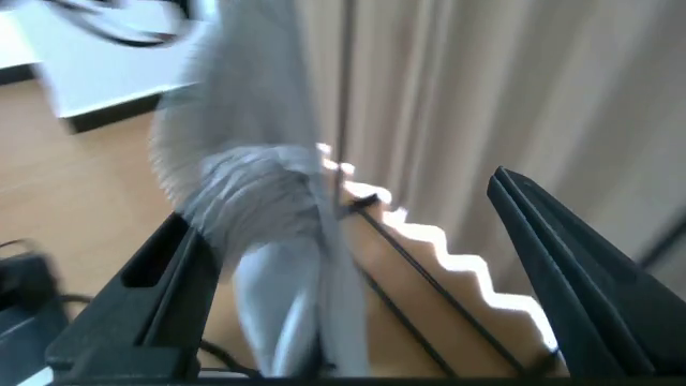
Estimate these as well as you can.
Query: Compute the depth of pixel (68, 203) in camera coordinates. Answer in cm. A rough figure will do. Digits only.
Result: 129
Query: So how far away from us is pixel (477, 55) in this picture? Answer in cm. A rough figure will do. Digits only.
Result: 72
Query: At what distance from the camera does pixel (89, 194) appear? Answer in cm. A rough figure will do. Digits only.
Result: 132
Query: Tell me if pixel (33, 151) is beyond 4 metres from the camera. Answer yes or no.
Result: no
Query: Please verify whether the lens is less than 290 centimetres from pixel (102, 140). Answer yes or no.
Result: yes
